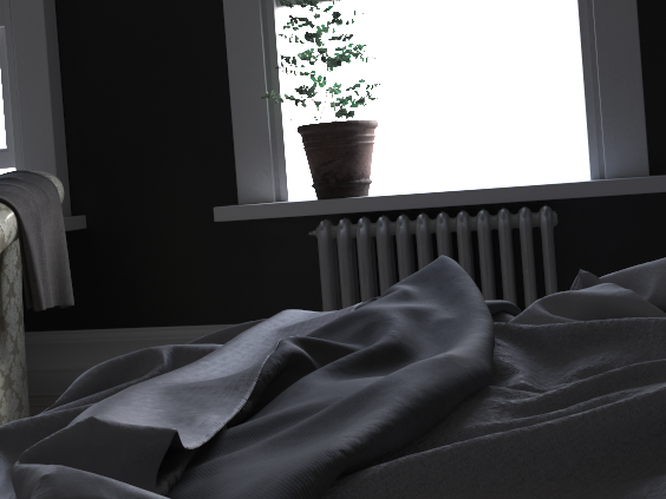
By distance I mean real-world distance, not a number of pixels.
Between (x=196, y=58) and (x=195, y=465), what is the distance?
4046mm

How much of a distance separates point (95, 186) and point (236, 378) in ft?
12.7

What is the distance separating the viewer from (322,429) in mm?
1250

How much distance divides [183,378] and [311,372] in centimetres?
20

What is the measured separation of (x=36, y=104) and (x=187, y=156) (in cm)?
81

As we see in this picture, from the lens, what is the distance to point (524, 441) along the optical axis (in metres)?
1.15

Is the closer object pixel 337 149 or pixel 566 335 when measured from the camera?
pixel 566 335

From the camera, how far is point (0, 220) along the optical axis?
12.4 ft

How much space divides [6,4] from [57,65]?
0.40 metres

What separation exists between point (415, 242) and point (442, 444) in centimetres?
366

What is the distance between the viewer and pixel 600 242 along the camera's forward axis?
4.76 m

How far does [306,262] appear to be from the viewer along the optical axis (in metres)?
5.04

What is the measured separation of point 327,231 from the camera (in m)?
4.66

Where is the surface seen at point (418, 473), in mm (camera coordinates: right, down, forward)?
(86, 227, 1088)

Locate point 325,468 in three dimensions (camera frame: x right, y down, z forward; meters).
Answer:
(-0.01, 0.21, 1.03)

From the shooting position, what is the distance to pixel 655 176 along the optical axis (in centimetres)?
441

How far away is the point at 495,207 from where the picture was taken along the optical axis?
4842 mm

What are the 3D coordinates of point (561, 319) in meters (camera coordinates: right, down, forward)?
(0.42, 0.13, 1.99)

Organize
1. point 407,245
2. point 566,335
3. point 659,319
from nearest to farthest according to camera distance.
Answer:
1. point 659,319
2. point 566,335
3. point 407,245

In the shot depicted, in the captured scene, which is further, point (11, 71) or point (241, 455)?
point (11, 71)

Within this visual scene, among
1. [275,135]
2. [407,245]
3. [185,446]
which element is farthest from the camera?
[275,135]

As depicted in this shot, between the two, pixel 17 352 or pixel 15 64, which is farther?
pixel 15 64

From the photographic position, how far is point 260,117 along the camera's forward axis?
16.0 ft
